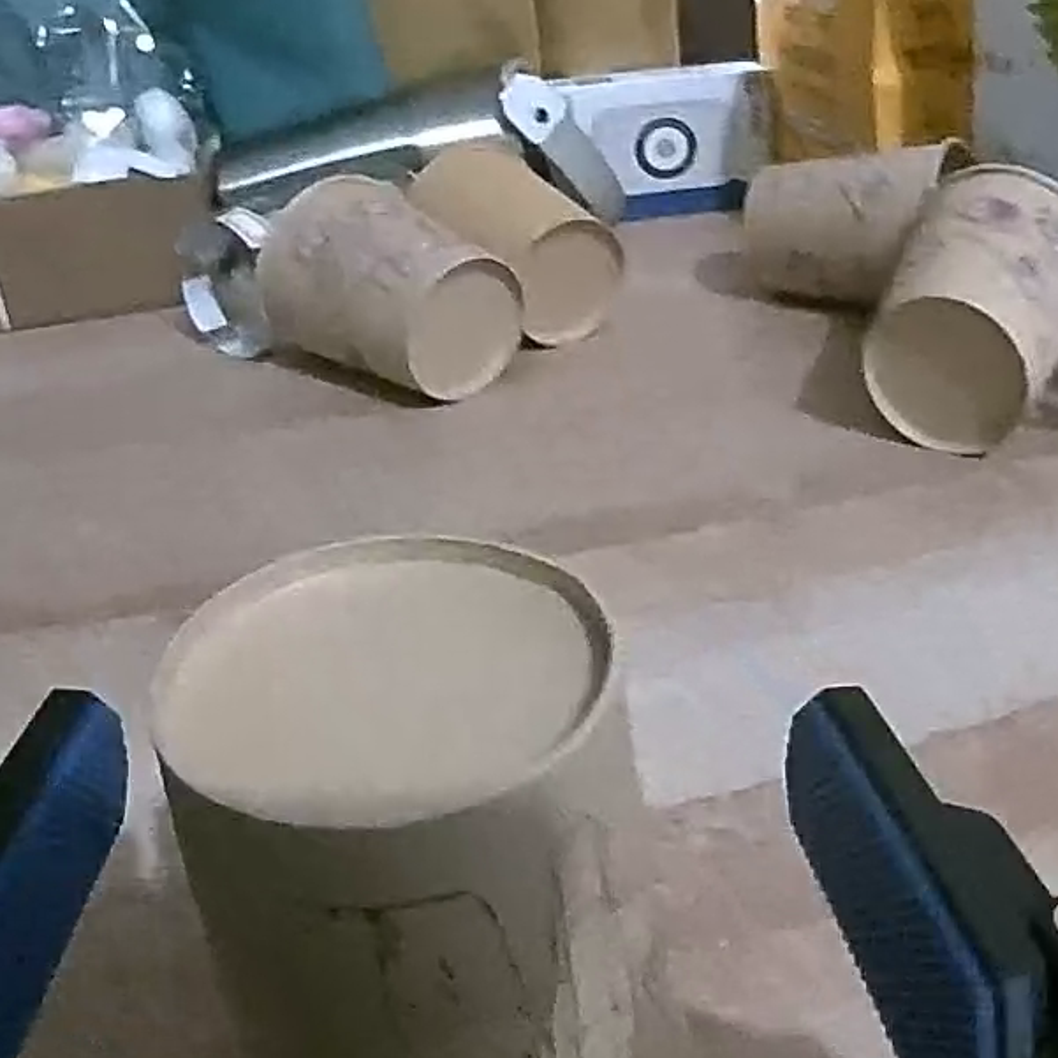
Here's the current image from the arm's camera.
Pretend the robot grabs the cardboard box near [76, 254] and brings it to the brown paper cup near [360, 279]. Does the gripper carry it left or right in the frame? right
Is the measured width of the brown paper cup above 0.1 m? nope
